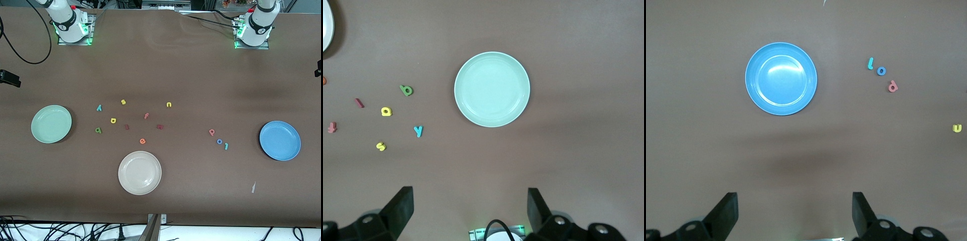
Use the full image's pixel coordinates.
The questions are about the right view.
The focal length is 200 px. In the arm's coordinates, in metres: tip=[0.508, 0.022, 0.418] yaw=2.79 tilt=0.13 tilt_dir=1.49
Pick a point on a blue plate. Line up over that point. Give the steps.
Blue plate: at (781, 79)
Spot straight below the gripper: (799, 113)
Gap right in the picture: about -0.049 m
Gap up in the picture: about 0.102 m
Picture right, in the arm's axes = (cos(yaw), sin(yaw)) = (cos(2.79), sin(2.79)) = (-0.939, 0.344)
Picture up, in the arm's axes = (-sin(yaw), cos(yaw)) = (-0.344, -0.939)
Move = gap right * picture right + gap up * picture up = -0.049 * (-0.939, 0.344) + 0.102 * (-0.344, -0.939) = (0.011, -0.113) m
Target = tip + move = (0.508, 0.022) + (0.011, -0.113) = (0.519, -0.091) m
Length of the move = sqrt(0.011^2 + (-0.113)^2) = 0.114 m
Lined up before the move (within 0.02 m)? 0.114 >= 0.02, so no
